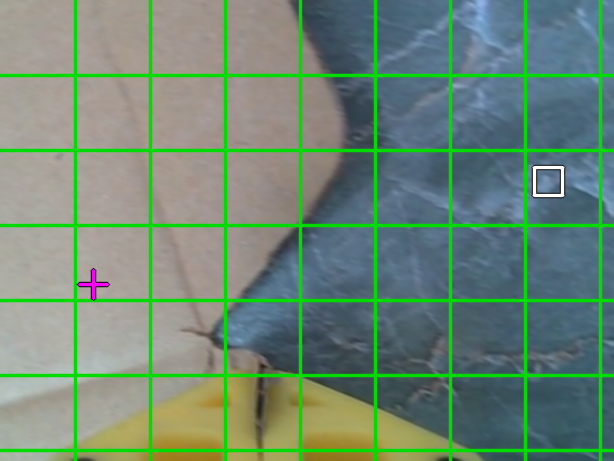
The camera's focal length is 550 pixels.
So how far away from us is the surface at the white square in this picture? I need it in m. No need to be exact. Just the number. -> 0.09
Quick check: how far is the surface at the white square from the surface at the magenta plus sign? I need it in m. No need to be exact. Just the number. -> 0.09
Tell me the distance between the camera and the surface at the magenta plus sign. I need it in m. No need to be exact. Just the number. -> 0.12
